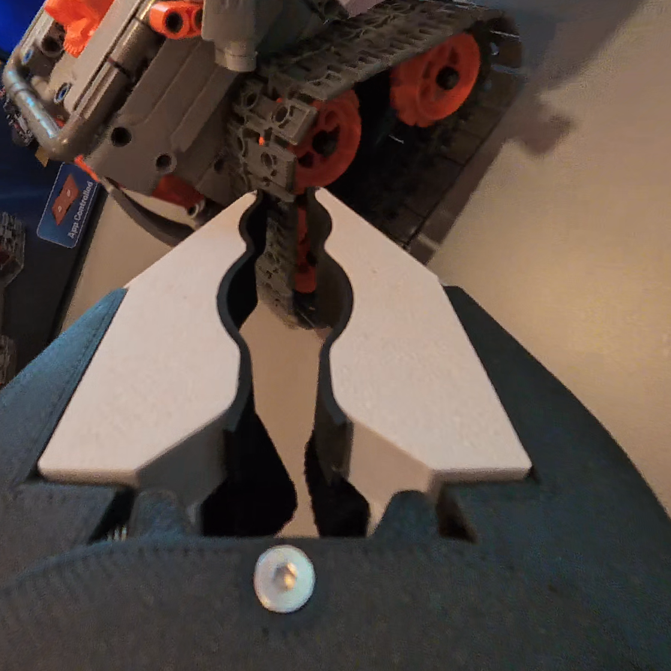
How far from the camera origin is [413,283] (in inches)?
3.82

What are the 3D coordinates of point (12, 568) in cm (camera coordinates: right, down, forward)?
(-3.6, 2.5, 5.6)

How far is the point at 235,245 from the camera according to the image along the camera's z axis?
0.103m

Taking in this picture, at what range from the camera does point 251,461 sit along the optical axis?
205 mm

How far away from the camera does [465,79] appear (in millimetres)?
156

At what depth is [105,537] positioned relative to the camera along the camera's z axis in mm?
61

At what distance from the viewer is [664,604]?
0.200 ft

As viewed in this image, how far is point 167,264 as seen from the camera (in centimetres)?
9.6

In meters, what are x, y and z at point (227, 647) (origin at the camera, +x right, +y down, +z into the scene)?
(-0.011, 0.028, 0.050)

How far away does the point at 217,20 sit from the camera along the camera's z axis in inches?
4.01

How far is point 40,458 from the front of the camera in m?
0.065
